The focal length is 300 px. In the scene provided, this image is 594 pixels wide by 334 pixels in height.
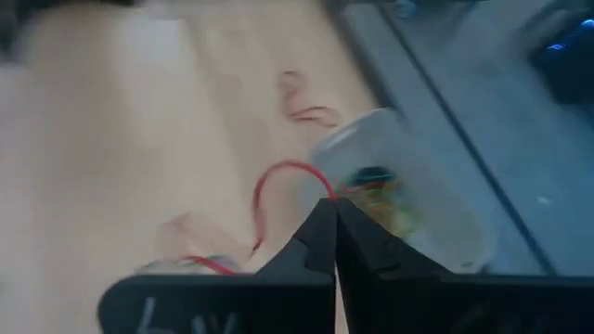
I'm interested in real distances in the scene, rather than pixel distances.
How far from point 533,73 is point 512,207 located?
3.382 ft

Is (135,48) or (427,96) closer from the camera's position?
(135,48)

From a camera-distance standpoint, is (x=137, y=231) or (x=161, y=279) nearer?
(x=161, y=279)

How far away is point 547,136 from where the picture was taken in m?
1.66

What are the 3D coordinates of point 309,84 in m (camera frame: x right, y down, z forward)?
(0.020, -0.120, 0.447)

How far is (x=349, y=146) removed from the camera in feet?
1.35

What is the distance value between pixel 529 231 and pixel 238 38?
5.026 feet

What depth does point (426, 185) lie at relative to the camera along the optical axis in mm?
363

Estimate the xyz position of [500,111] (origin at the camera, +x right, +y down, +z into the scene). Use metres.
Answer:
(1.125, -0.297, 1.641)

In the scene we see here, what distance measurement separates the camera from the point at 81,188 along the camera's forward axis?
0.29 metres

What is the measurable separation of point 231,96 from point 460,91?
1.60 meters

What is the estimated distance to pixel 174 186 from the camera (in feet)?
1.06

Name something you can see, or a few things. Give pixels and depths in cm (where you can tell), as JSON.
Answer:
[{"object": "red rubber band", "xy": [259, 199]}, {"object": "bin", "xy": [411, 199], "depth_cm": 39.0}]

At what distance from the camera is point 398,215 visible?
1.277ft

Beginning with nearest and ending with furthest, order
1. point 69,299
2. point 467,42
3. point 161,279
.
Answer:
point 161,279 < point 69,299 < point 467,42

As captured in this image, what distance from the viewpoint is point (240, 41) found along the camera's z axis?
44.1cm

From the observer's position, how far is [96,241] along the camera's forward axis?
0.920 feet

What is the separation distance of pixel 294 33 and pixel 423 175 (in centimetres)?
29.9
